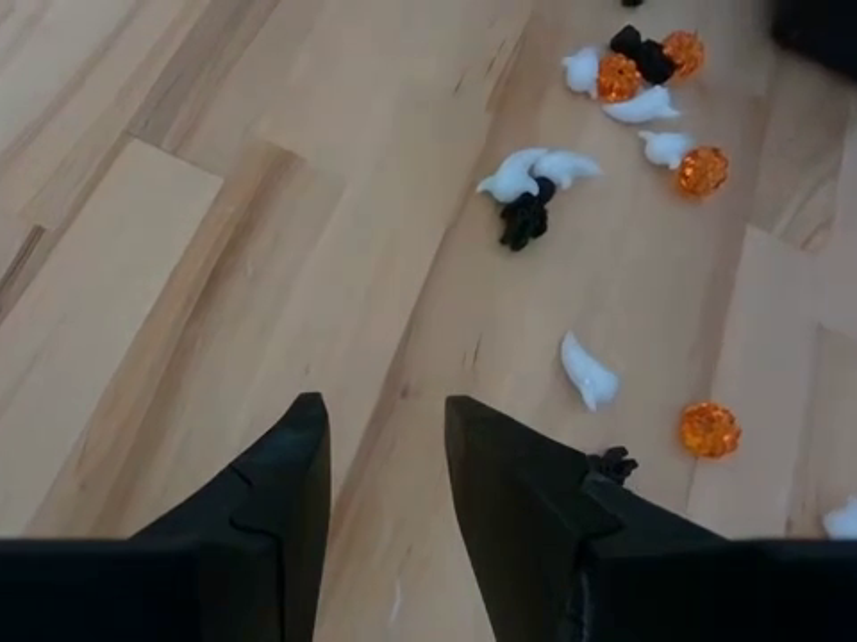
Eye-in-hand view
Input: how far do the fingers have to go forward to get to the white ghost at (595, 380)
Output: approximately 12 centimetres
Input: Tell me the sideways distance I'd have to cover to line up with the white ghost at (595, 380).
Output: right 9 centimetres
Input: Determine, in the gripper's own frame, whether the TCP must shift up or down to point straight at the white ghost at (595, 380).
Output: down
